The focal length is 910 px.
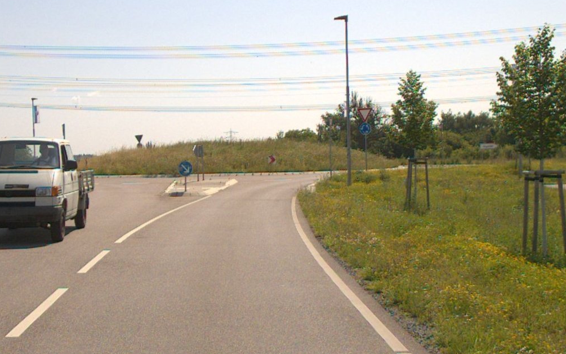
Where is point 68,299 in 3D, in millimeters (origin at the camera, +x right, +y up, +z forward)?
(-2342, -1281, 9867)

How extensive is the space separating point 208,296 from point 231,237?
304 inches

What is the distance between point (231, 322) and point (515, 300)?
2883 mm

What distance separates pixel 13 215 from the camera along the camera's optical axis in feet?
55.3

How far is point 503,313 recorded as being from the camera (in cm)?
823

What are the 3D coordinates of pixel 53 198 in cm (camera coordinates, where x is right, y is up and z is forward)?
(-435, -39, 1707)

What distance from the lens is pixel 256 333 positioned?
8.03 meters

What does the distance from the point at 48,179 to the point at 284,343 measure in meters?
10.6

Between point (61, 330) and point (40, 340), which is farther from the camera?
point (61, 330)

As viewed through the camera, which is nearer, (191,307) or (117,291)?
(191,307)

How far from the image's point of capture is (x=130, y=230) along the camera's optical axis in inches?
746

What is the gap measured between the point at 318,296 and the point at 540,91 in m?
8.07

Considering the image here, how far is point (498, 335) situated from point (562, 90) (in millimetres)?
9063

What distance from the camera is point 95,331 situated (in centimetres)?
812

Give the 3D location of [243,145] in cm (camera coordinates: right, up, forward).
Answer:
(-283, 215, 6516)

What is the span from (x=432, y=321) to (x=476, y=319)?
0.95 meters

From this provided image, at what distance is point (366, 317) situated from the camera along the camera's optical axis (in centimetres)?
890

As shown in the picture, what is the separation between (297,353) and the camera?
738cm

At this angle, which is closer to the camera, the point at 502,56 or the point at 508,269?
the point at 508,269

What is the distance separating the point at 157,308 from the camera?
9497mm

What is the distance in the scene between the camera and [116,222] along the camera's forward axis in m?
21.6

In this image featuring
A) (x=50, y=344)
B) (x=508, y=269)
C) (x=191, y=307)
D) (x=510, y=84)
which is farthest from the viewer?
(x=510, y=84)

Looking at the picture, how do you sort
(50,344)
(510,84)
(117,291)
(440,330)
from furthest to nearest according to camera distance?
(510,84) → (117,291) → (440,330) → (50,344)
